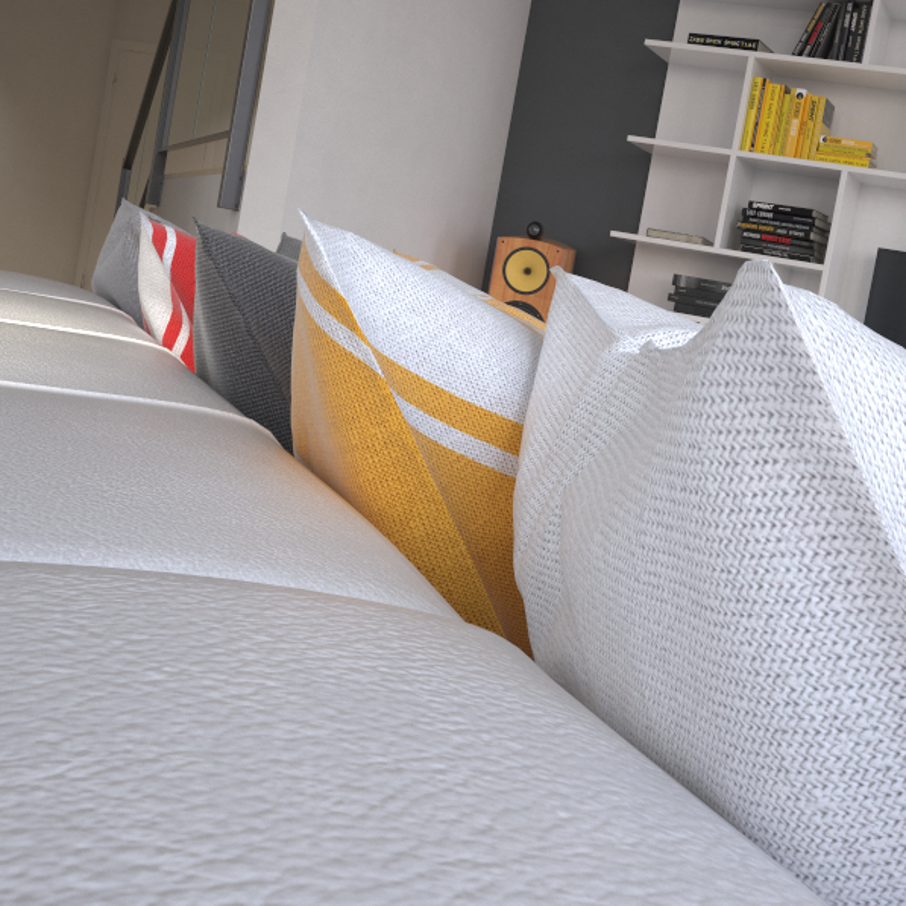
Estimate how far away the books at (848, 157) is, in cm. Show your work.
Edges: (815, 151), (874, 159)
Physical size ~ 21.1 cm
Size in the image = sqrt((874 - 815)**2 + (159 - 151)**2) = 60 px
Focal length ~ 1350 px
Depth = focal length * physical size / size in the image = 1350 * 21.1 / 60 = 474.8 cm
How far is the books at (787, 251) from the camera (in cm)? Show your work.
Edges: (739, 242), (823, 256)
Physical size ~ 30.5 cm
Size in the image = sqrt((823 - 739)**2 + (256 - 242)**2) = 85 px
Depth = focal length * physical size / size in the image = 1350 * 30.5 / 85 = 484.4 cm
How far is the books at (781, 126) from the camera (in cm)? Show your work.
Edges: (790, 88), (777, 156)
Physical size ~ 24.8 cm
Size in the image = sqrt((790 - 777)**2 + (156 - 88)**2) = 69 px
Depth = focal length * physical size / size in the image = 1350 * 24.8 / 69 = 485.2 cm
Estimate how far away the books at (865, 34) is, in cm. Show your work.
Edges: (869, 1), (858, 62)
Physical size ~ 21.5 cm
Size in the image = sqrt((869 - 858)**2 + (62 - 1)**2) = 62 px
Depth = focal length * physical size / size in the image = 1350 * 21.5 / 62 = 468.1 cm
